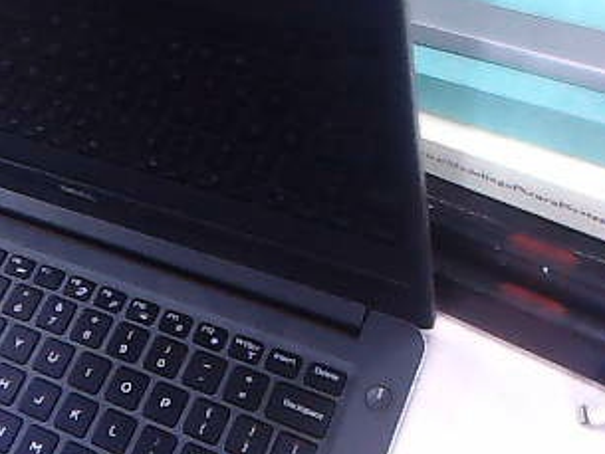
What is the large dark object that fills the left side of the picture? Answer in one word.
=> Laptop
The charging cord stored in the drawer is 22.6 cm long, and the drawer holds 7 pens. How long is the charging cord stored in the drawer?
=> The charging cord is 22.6 cm long.
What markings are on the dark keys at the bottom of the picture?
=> The keys are marked with white letters, symbols and words.
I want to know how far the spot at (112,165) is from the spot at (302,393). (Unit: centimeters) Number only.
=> 11.7
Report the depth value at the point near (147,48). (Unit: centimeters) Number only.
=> 25.6
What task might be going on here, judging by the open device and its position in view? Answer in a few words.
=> Possibly closing or handling a laptop
